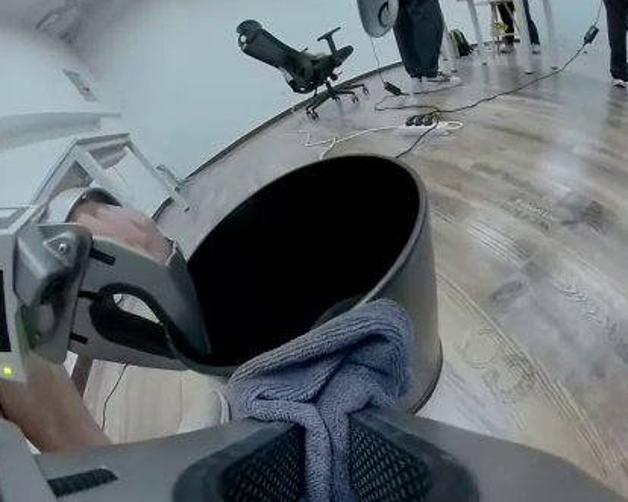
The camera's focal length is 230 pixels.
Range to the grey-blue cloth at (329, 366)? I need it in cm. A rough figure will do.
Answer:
about 9 centimetres
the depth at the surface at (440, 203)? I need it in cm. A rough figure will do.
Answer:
about 49 centimetres
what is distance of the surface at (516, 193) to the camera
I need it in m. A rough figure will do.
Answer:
about 0.41 metres
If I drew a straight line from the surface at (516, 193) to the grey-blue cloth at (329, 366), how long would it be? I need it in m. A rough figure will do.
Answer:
about 0.58 metres
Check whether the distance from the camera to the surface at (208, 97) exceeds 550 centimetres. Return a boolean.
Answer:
false
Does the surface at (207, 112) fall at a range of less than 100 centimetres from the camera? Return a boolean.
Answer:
false
